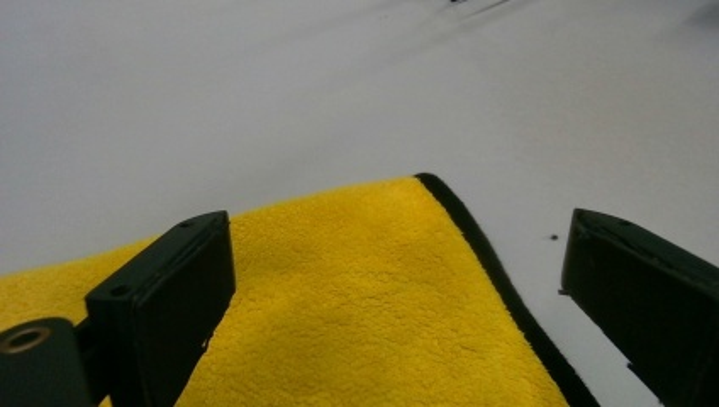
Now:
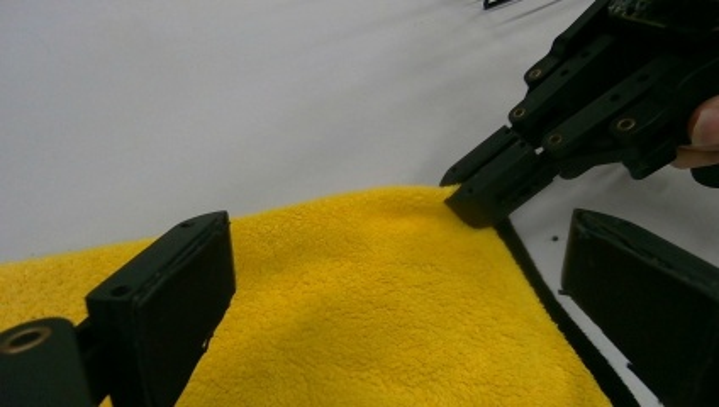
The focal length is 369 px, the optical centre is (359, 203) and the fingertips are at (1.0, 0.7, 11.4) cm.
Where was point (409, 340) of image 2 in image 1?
[362, 357]
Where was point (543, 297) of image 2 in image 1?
[510, 303]
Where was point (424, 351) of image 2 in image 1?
[378, 369]
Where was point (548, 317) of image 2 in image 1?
[514, 326]
